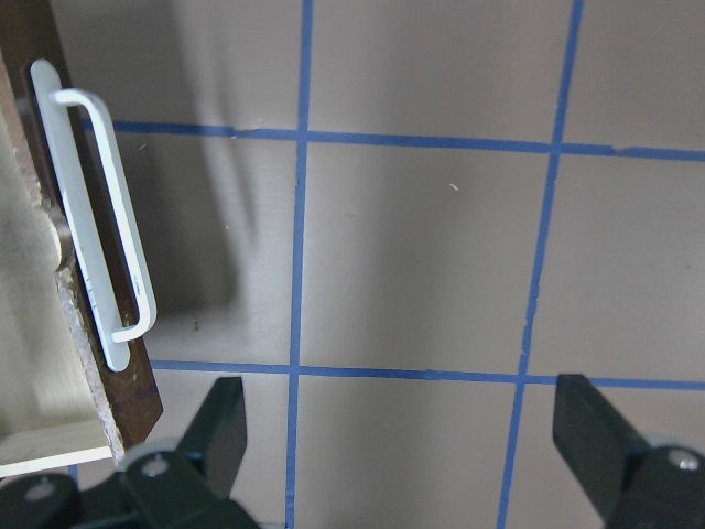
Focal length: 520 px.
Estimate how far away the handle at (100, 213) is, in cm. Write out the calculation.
True size ~ 16.5 cm
Edges: (69, 90), (132, 339)
Size in the image = sqrt((132 - 69)**2 + (339 - 90)**2) = 257 px
Distance from the camera = focal length * true size / size in the image = 520 * 16.5 / 257 = 33.4 cm
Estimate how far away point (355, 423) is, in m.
0.55
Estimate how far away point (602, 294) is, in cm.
52.0
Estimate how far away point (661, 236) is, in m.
0.51
